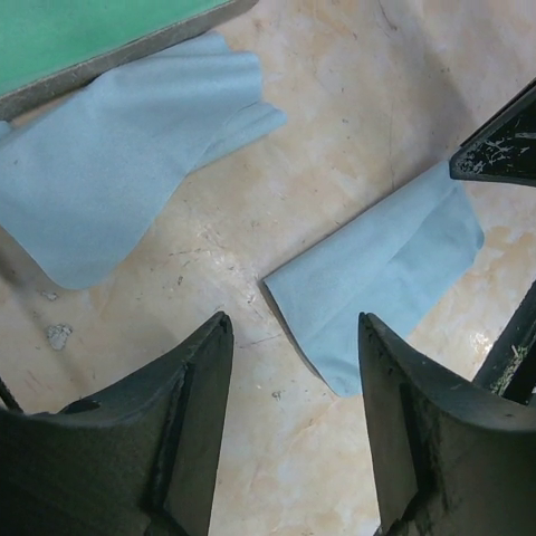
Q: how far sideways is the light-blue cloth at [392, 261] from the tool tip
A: 2.0 inches to the right
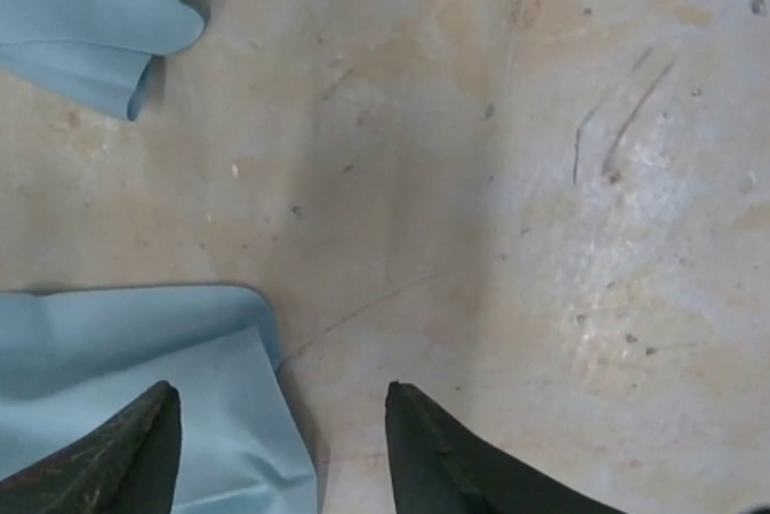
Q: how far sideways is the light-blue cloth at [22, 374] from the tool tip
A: 3.2 inches to the left
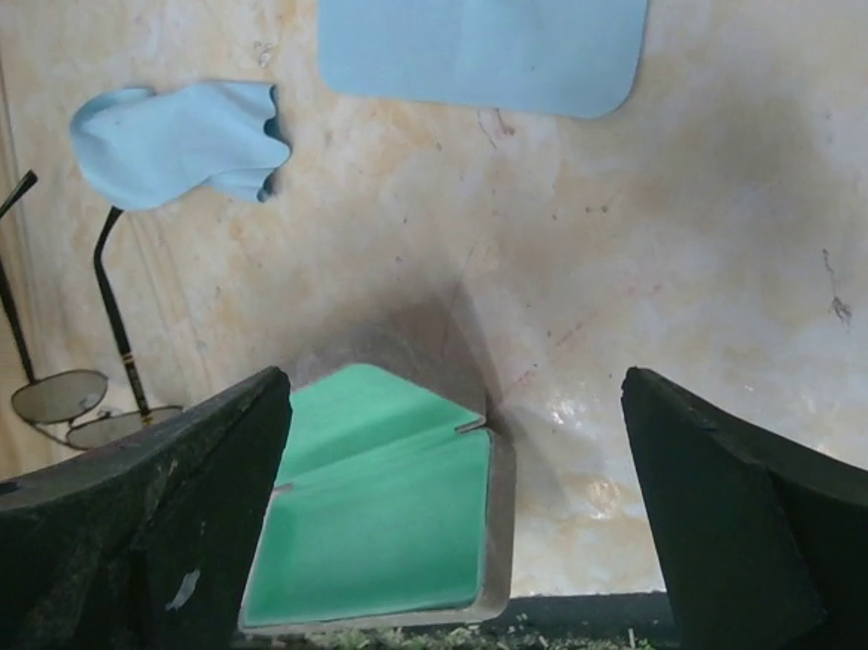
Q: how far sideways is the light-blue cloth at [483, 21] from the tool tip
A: 0.3 inches to the right
